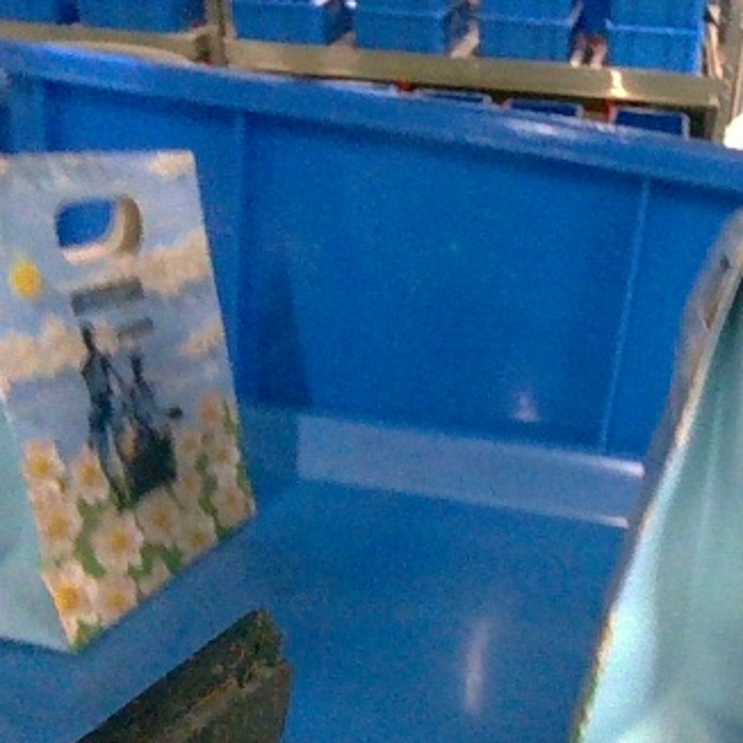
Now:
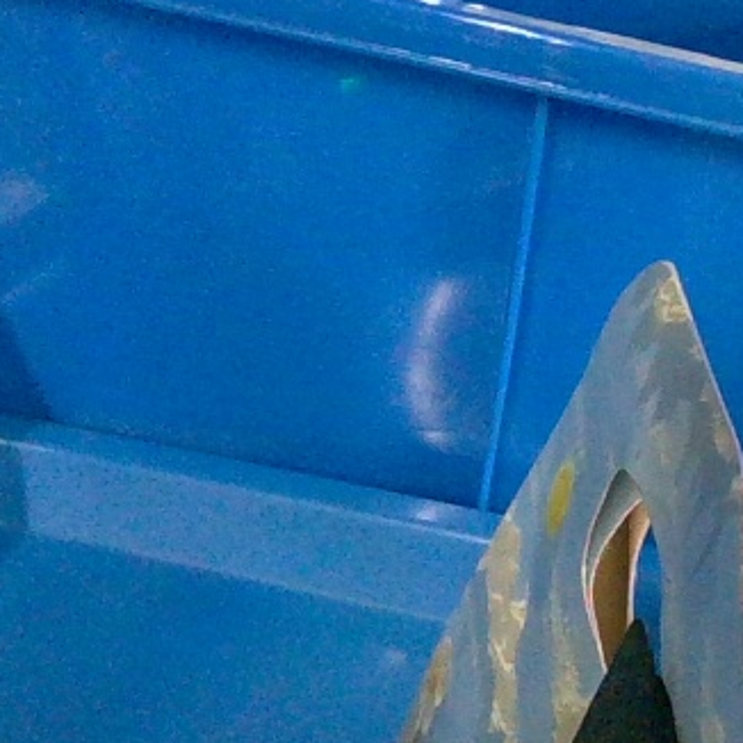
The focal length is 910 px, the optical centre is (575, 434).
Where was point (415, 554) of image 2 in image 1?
[561, 475]
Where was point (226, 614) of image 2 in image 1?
[440, 511]
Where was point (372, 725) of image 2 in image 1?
[546, 558]
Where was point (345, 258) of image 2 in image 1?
[526, 281]
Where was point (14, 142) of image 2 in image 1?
[337, 221]
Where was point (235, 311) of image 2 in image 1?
[453, 320]
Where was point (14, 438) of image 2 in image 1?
[297, 414]
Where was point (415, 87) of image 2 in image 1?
[577, 178]
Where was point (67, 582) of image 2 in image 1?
[335, 495]
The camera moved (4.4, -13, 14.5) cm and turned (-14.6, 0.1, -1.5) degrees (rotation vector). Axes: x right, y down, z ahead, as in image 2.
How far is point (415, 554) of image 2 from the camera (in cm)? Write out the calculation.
In image 1: (561, 475)
Lens distortion: small
With the camera's turn undone = (561, 475) rotated by (14.6, -0.1, 1.5) degrees = (561, 240)
Parallax in y = 240 - 554 = -314 px
Pixels from centre = 240 - 434 = -194 px
Depth = (focal length * move down - pixels from centre * move ahead) / parallax = (910 * (-13) - (-194) * 14.5) / (-314) = (-11830 - (-2813)) / (-314) = -9017 / (-314) = 28.7 cm
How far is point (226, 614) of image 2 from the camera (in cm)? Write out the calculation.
In image 1: (440, 511)
Lens distortion: small
With the camera's turn undone = (440, 511) rotated by (14.6, -0.1, 1.5) degrees = (438, 274)
Parallax in y = 274 - 614 = -340 px
Pixels from centre = 274 - 434 = -160 px
Depth = (focal length * move down - pixels from centre * move ahead) / parallax = (910 * (-13) - (-160) * 14.5) / (-340) = (-11830 - (-2320)) / (-340) = -9510 / (-340) = 28.0 cm
